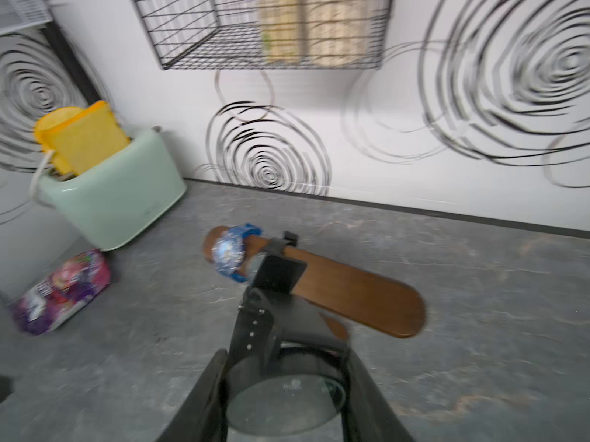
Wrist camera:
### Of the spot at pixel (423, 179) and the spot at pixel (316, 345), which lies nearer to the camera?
spot at pixel (316, 345)

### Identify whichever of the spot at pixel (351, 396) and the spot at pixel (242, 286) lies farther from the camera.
spot at pixel (242, 286)

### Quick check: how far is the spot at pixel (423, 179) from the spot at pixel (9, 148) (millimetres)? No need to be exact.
836

